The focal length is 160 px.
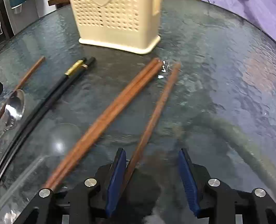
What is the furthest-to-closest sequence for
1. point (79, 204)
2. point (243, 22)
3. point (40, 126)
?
point (243, 22)
point (40, 126)
point (79, 204)

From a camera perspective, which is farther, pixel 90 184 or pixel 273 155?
pixel 273 155

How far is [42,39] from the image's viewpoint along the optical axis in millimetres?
292

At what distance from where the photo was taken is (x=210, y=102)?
0.545ft

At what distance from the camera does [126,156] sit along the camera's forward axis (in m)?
0.135

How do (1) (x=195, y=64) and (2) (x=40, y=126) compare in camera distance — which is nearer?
(2) (x=40, y=126)

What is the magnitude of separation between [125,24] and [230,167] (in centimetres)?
21.0

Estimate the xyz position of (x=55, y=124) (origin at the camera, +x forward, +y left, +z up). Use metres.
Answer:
(0.157, 0.089, -0.013)

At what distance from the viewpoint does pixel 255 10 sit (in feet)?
1.353

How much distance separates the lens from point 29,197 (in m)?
0.109

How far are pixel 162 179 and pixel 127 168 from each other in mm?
31

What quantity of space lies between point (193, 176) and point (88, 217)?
0.057m

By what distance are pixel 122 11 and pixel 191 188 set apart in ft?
0.674

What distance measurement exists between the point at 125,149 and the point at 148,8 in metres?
0.164

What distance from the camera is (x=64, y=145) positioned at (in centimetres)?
14.2

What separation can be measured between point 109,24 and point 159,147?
0.179 metres

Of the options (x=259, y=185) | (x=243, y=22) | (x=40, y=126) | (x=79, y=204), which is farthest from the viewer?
(x=243, y=22)

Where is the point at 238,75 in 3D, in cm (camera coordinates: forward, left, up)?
(19.5, -14.4, 5.4)

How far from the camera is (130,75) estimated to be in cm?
19.6

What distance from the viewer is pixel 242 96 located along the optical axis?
17.1cm

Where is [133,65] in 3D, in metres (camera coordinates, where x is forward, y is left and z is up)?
(0.208, 0.007, 0.062)

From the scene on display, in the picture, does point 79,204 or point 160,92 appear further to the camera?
point 160,92

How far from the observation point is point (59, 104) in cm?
17.2
